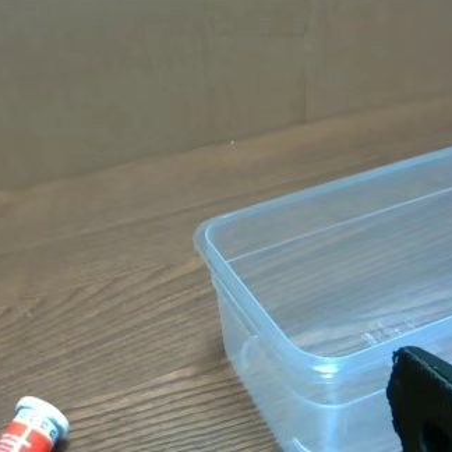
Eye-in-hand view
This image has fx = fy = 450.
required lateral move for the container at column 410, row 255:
Right.
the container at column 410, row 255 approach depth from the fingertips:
23 cm.
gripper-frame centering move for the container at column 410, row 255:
19 cm to the right, then 12 cm down.
